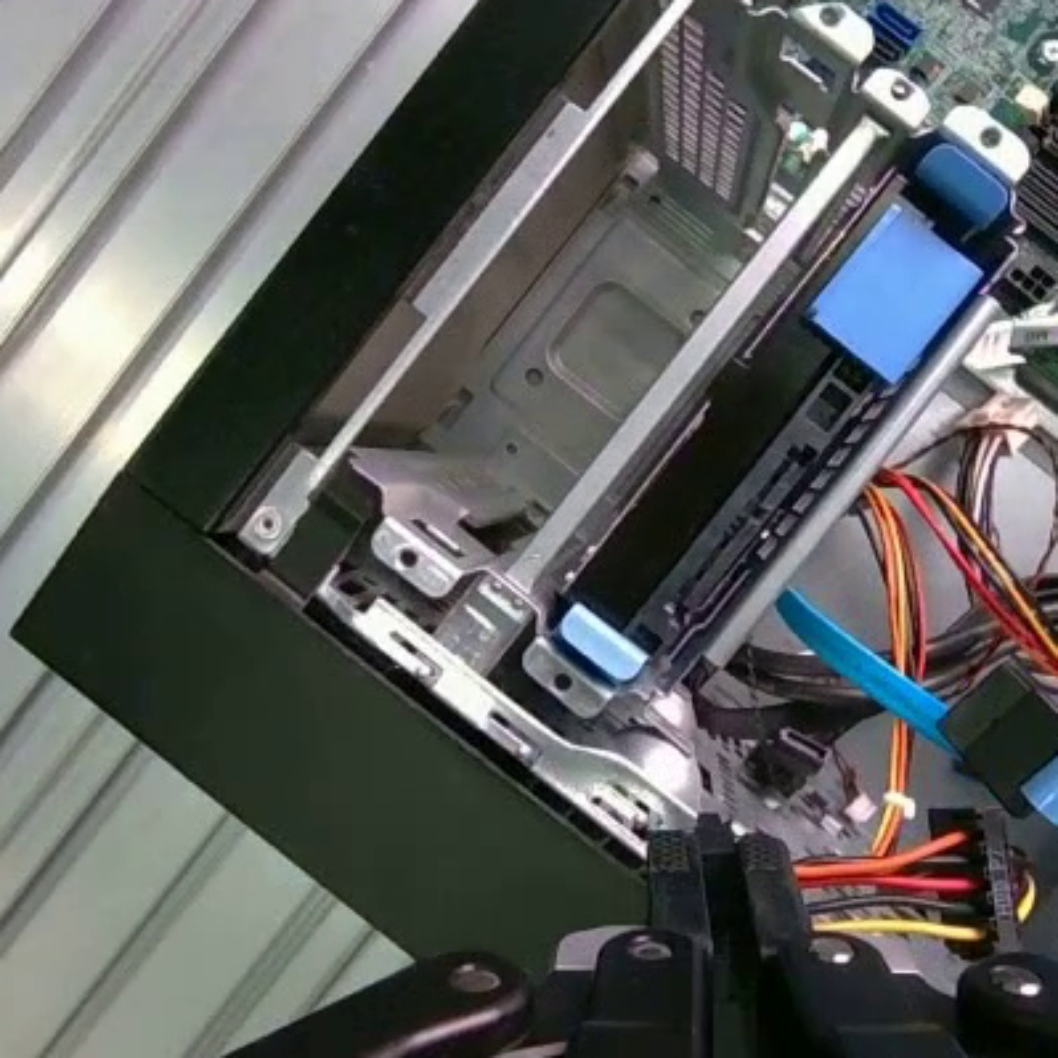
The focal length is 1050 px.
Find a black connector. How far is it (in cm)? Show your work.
Location: (1006, 730)
Opposite edges: (974, 776), (1050, 705)
Size in the image = sqrt((1050 - 974)^2 + (776 - 705)^2) = 104 px
True size: about 1.4 cm
Distance from the camera = focal length * true size / size in the image = 1050 * 1.4 / 104 = 14.1 cm
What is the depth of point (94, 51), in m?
0.356
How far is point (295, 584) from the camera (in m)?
0.184
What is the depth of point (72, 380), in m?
0.359
